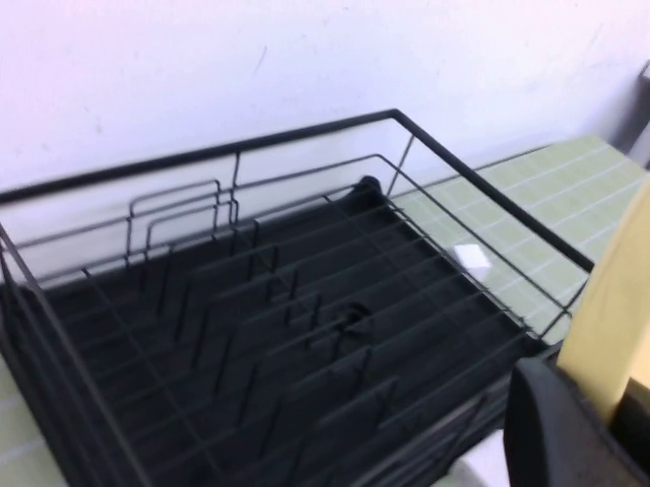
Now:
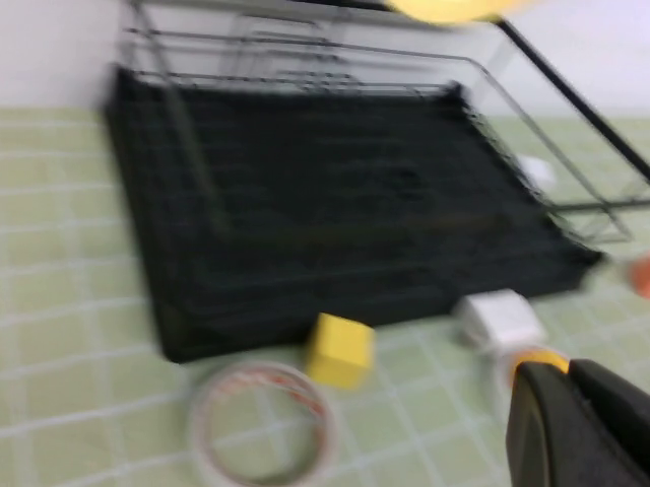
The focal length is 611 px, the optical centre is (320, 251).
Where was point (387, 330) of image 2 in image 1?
out of view
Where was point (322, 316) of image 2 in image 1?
out of view
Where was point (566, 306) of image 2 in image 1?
hidden
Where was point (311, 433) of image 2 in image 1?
out of view
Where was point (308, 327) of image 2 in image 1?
out of view
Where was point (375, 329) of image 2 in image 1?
out of view
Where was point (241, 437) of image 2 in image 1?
out of view
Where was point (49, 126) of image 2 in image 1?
out of view
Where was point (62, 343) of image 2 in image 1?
out of view
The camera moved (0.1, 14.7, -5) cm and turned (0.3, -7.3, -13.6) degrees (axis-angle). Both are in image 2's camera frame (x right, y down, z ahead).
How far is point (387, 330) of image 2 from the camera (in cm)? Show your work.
Same point in image 1: out of view, so can't triangulate
Estimated depth ≈ 51.3 cm
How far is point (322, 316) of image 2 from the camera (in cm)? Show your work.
Same point in image 1: out of view, so can't triangulate
Estimated depth ≈ 45.9 cm
